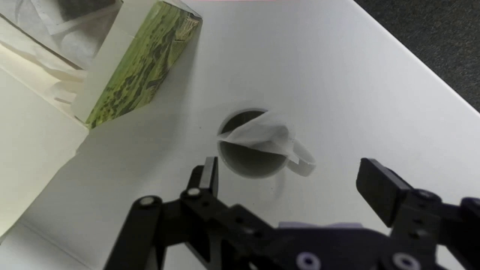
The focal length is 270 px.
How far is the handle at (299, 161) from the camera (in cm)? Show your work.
True size: about 3.6 cm
Edges: (292, 171), (308, 150)
Size in pixels = sqrt((308 - 292)^2 + (171 - 150)^2) = 26 px
Depth = focal length * true size / size in pixels = 270 * 3.6 / 26 = 37.4 cm
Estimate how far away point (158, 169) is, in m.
0.399
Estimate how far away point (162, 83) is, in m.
0.355
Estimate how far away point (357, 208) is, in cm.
37.9
